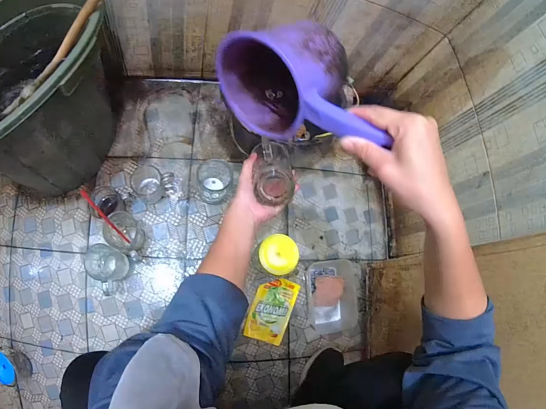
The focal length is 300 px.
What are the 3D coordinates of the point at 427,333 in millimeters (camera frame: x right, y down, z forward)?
(186, 152, 296)

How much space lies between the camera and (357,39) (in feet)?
2.046

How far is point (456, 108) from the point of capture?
0.554 meters

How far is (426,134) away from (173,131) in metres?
0.670

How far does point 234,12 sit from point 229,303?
1.927 ft

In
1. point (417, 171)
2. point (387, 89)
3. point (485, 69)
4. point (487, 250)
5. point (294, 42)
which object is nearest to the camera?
point (417, 171)

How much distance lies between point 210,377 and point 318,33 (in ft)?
1.330

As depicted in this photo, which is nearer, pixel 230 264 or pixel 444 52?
pixel 230 264

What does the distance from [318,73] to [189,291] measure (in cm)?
29.6

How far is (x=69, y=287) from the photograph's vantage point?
57.8 cm

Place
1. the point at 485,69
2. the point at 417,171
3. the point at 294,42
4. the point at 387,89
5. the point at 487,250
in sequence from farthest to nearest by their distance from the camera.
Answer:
the point at 387,89, the point at 485,69, the point at 487,250, the point at 294,42, the point at 417,171

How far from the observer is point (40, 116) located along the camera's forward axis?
36.0cm

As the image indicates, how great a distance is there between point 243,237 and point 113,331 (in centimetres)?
44.2

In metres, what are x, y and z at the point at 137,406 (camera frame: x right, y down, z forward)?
(-0.101, 0.148, 0.166)

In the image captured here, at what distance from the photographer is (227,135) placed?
2.600 feet

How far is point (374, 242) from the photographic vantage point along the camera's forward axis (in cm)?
80.9

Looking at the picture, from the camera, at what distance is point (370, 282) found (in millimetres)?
707

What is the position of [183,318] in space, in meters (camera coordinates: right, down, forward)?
(-0.105, 0.132, 0.316)

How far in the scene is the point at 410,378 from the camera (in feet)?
0.915

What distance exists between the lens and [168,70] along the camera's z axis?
73.4cm

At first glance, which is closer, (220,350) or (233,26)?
(220,350)

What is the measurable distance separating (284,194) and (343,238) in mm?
352
